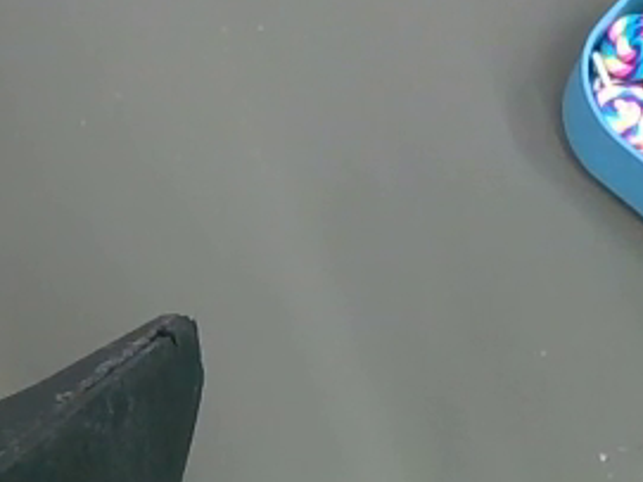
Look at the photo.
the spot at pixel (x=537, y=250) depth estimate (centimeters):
36.9
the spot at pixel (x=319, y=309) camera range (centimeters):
36.0
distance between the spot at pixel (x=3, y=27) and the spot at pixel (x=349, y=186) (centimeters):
15.5
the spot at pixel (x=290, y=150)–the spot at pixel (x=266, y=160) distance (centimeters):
1.0
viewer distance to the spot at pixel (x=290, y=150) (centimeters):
37.9
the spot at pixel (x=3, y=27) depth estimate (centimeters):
39.3
